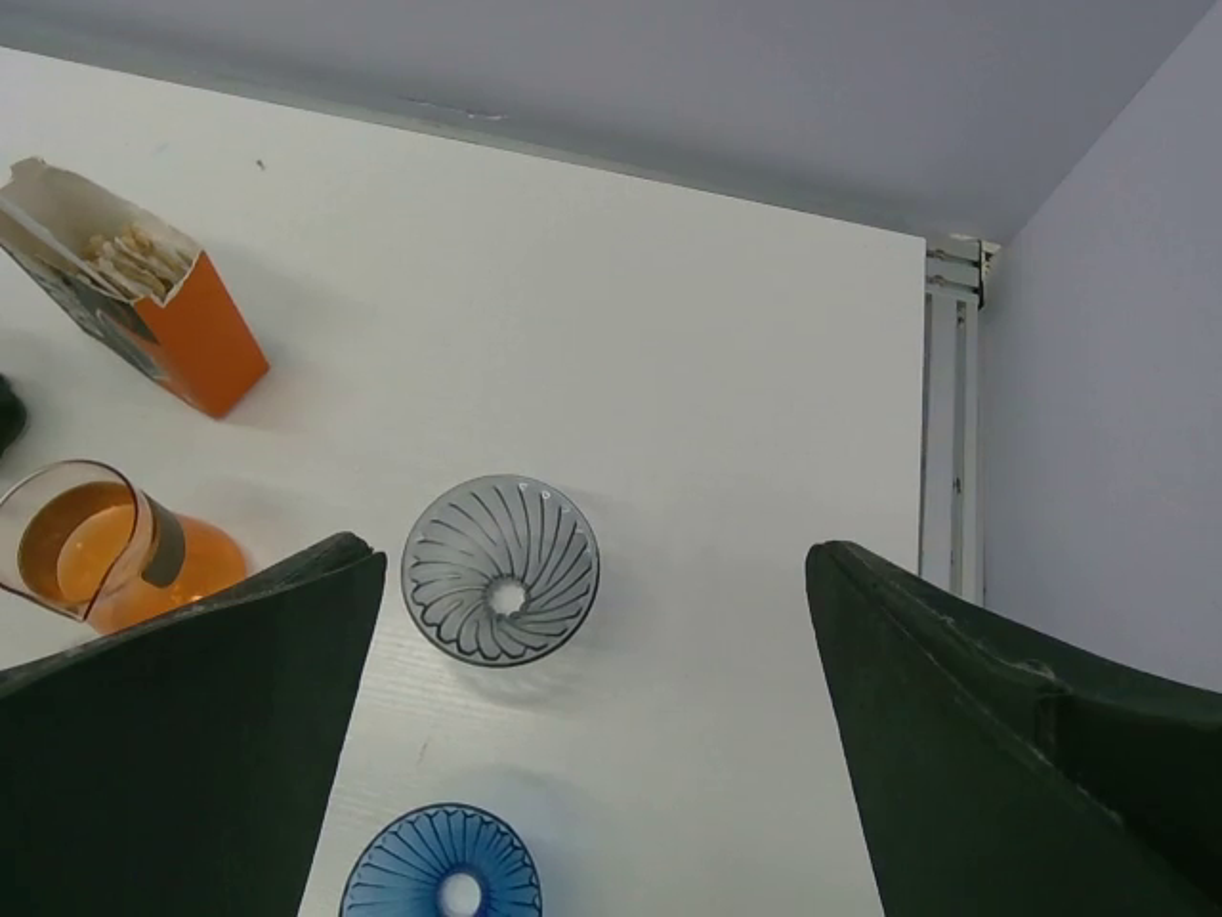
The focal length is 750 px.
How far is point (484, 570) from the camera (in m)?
0.47
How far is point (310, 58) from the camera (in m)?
0.65
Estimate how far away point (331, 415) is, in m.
0.54
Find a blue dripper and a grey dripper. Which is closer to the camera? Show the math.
Blue dripper: pixel (443, 866), depth ≈ 41.1 cm
Grey dripper: pixel (501, 570), depth ≈ 48.1 cm
Compare the depths: 41.1 < 48.1
Answer: blue dripper
